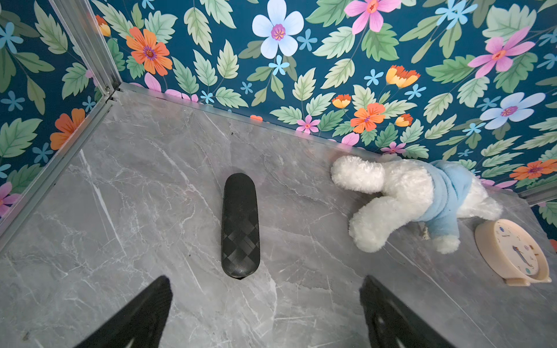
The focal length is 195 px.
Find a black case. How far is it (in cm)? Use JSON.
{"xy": [240, 226], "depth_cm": 31.2}
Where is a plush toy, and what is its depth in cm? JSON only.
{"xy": [415, 196], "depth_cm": 35.2}
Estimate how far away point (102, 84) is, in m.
0.418
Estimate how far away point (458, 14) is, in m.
0.289
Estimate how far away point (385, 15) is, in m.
0.299
